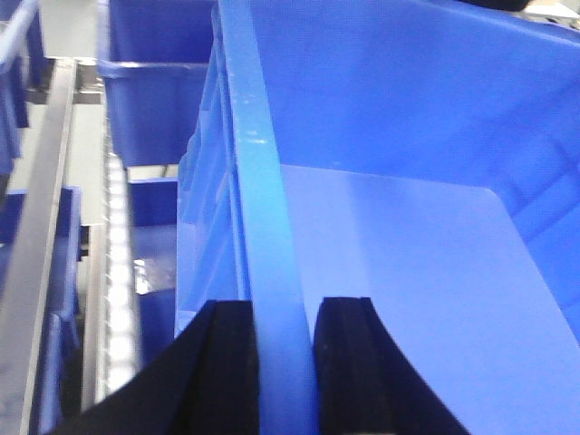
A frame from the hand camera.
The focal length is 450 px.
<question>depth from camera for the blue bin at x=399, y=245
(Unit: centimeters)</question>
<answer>Its depth is about 36.5 centimeters.</answer>
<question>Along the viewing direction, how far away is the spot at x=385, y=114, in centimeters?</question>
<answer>Roughly 34.4 centimeters from the viewpoint.</answer>
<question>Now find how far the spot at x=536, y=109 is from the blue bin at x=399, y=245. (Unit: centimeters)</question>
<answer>Around 15.7 centimeters.</answer>
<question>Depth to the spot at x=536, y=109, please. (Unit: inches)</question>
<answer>About 14.4 inches.</answer>
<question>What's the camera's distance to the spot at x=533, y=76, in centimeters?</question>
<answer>It's roughly 33.2 centimeters from the lens.</answer>
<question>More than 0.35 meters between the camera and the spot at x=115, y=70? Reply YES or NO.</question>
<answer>YES</answer>
